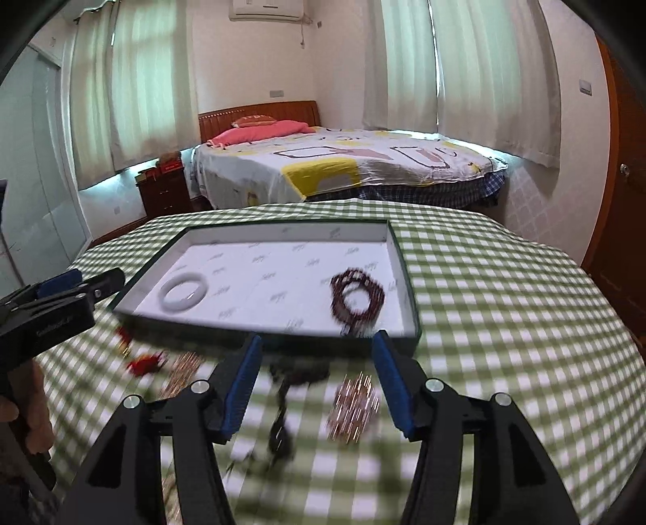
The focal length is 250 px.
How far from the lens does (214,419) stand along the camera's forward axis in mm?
62

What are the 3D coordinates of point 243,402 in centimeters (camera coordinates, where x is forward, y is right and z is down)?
(8.0, -2.7, 4.6)

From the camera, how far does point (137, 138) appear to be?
1524mm

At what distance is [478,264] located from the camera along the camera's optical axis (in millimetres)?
286

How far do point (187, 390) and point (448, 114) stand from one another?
5.962 ft

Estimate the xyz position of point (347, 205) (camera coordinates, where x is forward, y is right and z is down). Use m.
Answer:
(0.508, 0.068, -0.153)

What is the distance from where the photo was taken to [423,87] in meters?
1.209

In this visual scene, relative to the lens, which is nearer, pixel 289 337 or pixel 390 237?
pixel 289 337

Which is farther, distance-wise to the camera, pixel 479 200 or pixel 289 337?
pixel 479 200

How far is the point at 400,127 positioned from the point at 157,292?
190.8 centimetres

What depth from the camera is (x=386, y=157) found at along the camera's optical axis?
2.365ft

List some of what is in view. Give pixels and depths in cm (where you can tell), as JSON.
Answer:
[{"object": "pale bangle", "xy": [185, 292]}, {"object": "rose-gold chain", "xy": [353, 404]}, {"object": "white-lined tray", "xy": [398, 259], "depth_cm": 26.1}, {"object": "wooden door", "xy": [622, 202]}, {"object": "dark red bead bracelet", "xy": [357, 298]}, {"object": "dark bead string", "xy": [283, 408]}]

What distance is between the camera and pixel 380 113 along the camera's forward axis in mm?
1646

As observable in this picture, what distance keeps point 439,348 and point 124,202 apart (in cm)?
266.9

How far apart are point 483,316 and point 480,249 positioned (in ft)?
0.513

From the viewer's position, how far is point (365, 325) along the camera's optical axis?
0.215m

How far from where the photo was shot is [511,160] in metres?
1.009

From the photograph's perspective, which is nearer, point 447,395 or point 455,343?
point 447,395
